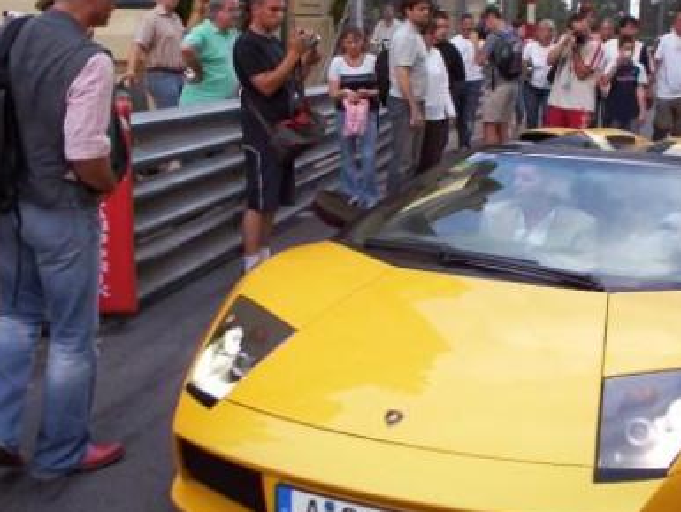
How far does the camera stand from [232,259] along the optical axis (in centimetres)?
799

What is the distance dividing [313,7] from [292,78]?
14.7m

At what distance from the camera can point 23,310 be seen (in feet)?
13.5

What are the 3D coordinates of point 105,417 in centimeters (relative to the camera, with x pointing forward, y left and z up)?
(489, 96, -66)

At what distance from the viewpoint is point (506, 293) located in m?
3.75

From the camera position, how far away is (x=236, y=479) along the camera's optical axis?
129 inches

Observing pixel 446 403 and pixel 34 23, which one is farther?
pixel 34 23

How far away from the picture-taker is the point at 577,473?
9.66ft

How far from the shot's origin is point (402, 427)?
3121mm

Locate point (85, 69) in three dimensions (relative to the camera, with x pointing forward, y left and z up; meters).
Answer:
(3.79, 0.80, 0.59)

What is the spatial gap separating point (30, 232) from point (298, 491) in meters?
1.44

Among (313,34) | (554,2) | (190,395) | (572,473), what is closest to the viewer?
(572,473)

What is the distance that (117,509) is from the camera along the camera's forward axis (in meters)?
3.91

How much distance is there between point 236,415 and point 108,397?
6.30 feet

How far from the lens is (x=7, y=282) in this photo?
4087 millimetres

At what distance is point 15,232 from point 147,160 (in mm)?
2615

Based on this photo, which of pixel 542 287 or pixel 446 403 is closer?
pixel 446 403

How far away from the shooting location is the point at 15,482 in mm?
4156

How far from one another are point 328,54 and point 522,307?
713 inches

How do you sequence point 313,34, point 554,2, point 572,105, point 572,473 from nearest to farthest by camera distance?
1. point 572,473
2. point 313,34
3. point 572,105
4. point 554,2

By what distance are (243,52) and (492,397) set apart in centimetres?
408

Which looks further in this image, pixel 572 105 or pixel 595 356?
pixel 572 105

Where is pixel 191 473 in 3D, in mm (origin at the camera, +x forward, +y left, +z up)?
(3459, 431, -633)
